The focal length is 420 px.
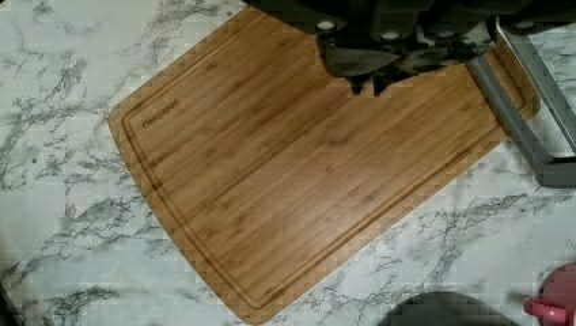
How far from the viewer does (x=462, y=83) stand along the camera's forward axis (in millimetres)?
457

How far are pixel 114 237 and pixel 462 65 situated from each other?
1.396 feet

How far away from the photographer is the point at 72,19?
492mm

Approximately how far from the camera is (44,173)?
477 mm

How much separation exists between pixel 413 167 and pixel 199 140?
0.237m

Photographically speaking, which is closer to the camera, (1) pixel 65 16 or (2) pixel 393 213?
(2) pixel 393 213

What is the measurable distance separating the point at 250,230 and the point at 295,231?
0.049 metres

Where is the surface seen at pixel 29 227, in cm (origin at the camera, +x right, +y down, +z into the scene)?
(-29.8, 7.7, 47.3)

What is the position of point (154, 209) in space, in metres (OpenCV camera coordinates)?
(-0.155, 0.056, 0.463)

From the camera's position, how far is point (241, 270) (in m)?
0.454

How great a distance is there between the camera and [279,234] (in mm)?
455

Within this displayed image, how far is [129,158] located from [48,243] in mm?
132

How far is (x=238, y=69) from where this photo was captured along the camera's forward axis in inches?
18.52

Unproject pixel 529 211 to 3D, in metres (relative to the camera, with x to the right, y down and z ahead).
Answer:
(0.253, 0.057, 0.454)

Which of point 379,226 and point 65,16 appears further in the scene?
point 65,16

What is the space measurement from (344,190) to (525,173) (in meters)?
0.198

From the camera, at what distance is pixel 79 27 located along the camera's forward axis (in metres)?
0.490

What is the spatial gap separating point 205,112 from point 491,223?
33.5 centimetres

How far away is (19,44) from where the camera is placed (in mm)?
494

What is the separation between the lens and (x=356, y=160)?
457 millimetres
